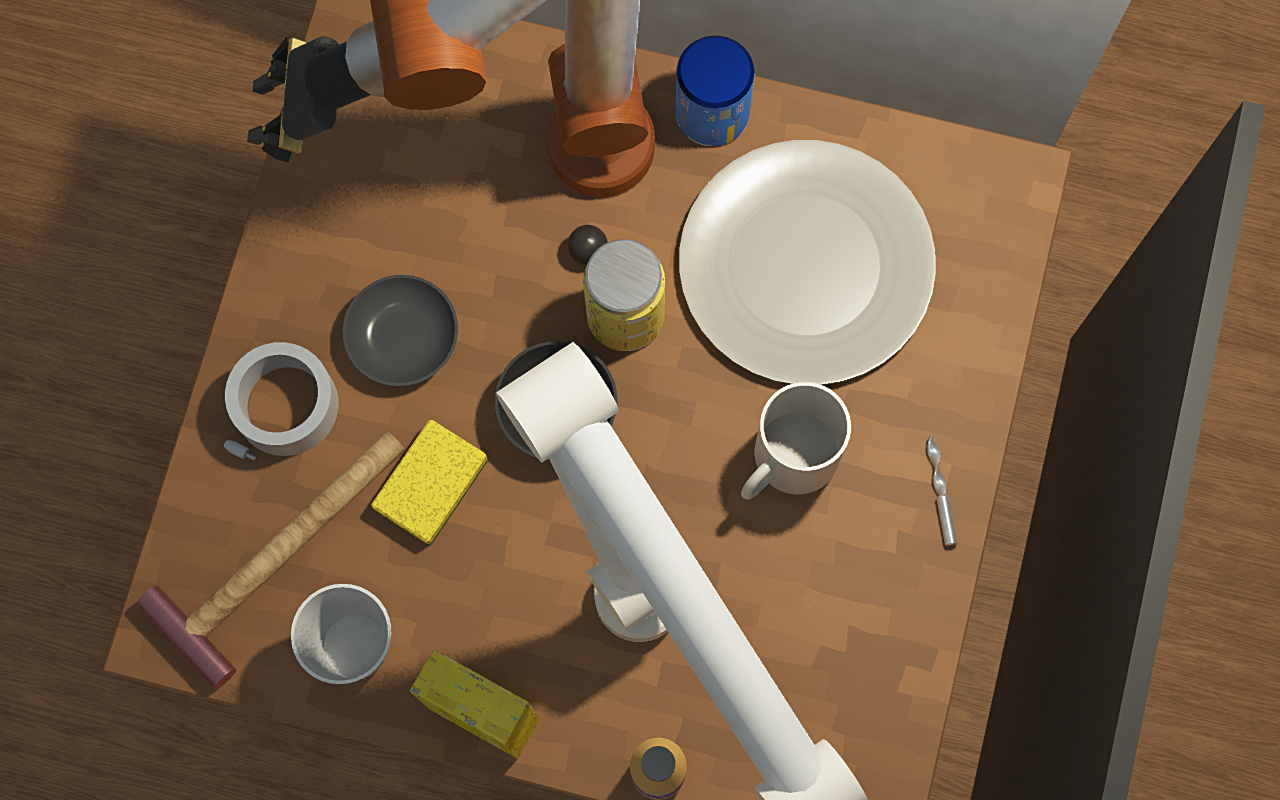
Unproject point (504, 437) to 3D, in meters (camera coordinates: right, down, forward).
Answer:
(-0.130, 0.036, 2.003)

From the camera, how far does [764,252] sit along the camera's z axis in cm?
204.2

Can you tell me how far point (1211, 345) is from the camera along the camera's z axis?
183.3cm

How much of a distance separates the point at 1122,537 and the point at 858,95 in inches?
26.21

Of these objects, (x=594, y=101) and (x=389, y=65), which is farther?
(x=594, y=101)

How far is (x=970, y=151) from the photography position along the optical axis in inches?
81.47

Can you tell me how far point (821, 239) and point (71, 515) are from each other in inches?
43.87

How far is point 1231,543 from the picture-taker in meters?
2.61

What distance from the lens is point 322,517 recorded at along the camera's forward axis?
1.96 meters

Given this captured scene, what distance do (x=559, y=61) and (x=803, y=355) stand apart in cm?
36.6

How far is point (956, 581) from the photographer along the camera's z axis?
1.97 meters

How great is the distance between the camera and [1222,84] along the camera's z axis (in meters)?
2.76

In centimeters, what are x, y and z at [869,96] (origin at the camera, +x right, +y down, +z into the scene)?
(26.1, -34.5, 236.3)

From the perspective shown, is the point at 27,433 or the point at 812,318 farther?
the point at 27,433

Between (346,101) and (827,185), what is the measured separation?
1.760 ft

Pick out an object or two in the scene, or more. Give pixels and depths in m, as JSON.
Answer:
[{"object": "sponge", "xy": [429, 482], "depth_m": 1.968}, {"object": "can", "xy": [714, 90], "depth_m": 1.969}]

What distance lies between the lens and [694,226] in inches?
80.19
